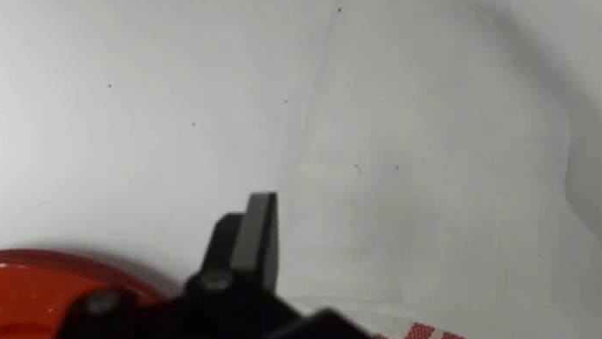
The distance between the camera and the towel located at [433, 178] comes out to 11.7 inches.
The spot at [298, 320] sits 3.9 inches from the camera.
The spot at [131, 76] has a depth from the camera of 13.1 inches.
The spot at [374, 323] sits 12.4 inches from the camera.
